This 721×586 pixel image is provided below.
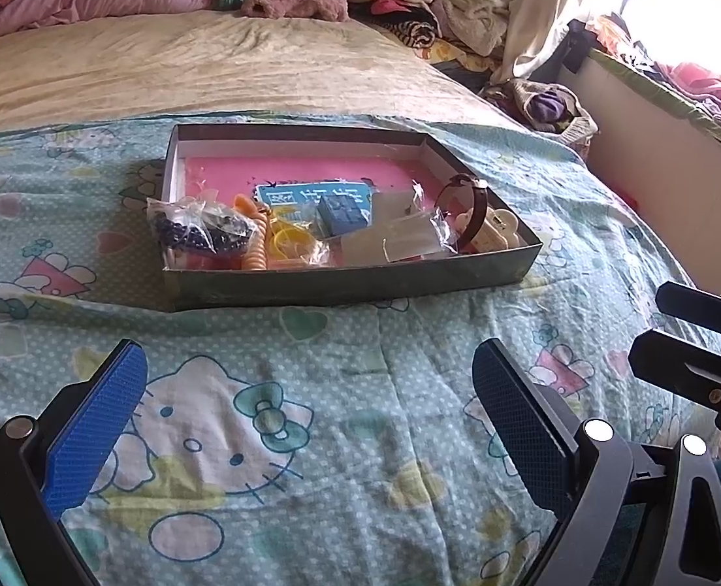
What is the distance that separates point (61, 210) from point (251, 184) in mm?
179

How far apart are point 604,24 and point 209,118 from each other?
2075mm

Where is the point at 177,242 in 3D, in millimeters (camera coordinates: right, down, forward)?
(-109, -29, 222)

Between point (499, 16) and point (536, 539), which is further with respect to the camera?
point (499, 16)

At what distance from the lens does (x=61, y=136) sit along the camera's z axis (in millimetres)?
348

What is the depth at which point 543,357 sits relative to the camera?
0.294m

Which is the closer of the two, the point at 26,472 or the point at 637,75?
the point at 26,472

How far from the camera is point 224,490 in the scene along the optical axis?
0.175 meters

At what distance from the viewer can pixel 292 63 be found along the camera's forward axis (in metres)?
0.721

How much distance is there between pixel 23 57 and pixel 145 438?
96.8cm

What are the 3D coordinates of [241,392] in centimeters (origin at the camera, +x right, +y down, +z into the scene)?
(-6.4, 5.7, 21.4)

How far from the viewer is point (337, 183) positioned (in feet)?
1.283

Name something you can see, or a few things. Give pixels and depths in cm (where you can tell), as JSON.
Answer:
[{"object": "blue card", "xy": [308, 198], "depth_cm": 35.7}, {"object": "orange coil tie", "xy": [257, 244]}, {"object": "shallow grey box", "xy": [354, 279], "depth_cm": 26.1}, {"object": "Hello Kitty blanket", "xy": [243, 407], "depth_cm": 20.9}]

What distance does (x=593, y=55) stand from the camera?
148.5cm

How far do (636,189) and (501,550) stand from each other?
5.940 ft

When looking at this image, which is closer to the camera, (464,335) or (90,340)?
(90,340)

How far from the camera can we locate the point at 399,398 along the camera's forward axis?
241 millimetres

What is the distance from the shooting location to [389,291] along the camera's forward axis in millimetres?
285
